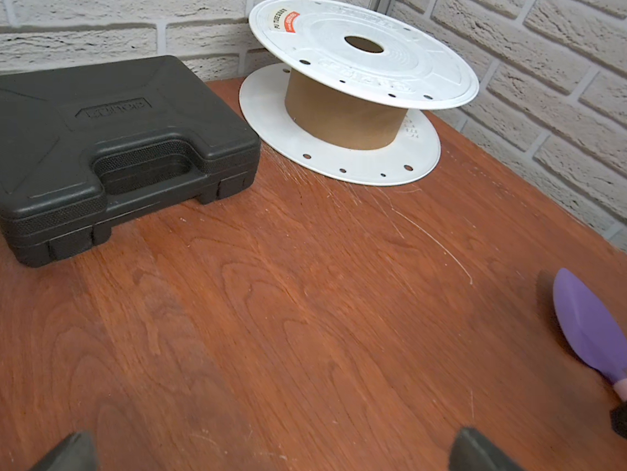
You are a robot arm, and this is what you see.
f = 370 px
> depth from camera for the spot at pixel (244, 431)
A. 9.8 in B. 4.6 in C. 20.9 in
A
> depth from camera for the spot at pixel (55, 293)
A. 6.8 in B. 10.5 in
B
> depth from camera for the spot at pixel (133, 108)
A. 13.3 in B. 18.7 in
A
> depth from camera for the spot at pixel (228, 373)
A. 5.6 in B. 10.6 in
B
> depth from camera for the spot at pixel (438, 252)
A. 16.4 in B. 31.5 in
A
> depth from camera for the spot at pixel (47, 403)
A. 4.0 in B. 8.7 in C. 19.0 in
B
